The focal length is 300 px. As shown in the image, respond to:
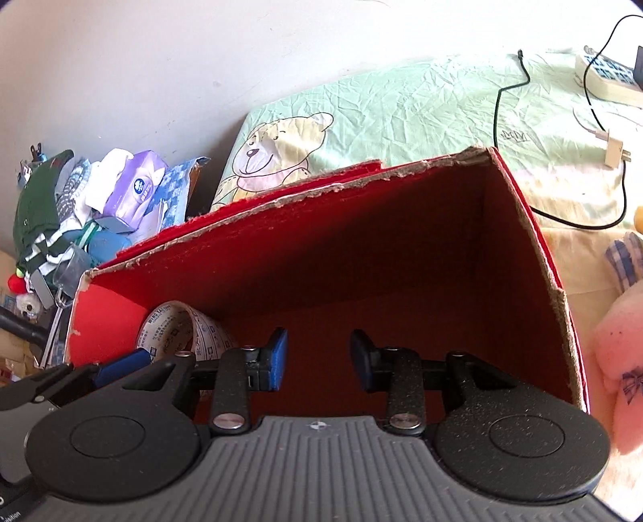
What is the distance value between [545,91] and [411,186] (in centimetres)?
35.4

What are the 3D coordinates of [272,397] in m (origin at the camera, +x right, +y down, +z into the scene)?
(-0.038, 0.110, 0.222)

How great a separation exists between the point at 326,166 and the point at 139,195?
1.174 ft

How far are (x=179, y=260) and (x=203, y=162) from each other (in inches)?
16.17

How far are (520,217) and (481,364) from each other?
5.4 centimetres

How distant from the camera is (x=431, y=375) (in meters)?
0.084

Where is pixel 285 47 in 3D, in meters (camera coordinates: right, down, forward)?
(-0.053, -0.337, 0.384)

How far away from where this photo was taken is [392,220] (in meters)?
0.150

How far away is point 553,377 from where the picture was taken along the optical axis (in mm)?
75

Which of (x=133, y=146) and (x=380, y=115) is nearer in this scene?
(x=380, y=115)

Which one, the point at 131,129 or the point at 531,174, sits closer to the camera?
the point at 531,174

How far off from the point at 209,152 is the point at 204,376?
0.600 m

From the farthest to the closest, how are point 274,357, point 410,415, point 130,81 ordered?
1. point 130,81
2. point 274,357
3. point 410,415

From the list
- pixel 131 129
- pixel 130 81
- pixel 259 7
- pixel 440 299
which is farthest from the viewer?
pixel 131 129

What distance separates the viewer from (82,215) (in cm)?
43.2

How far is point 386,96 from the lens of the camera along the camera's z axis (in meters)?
0.363

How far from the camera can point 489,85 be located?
30.7 centimetres

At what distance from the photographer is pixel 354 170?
130 millimetres

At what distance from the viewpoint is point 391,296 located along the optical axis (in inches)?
8.92

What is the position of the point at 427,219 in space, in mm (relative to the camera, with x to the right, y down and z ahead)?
(56, -22, 148)

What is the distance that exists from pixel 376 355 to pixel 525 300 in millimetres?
68

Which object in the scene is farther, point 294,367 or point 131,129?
point 131,129

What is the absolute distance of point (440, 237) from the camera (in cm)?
16.1
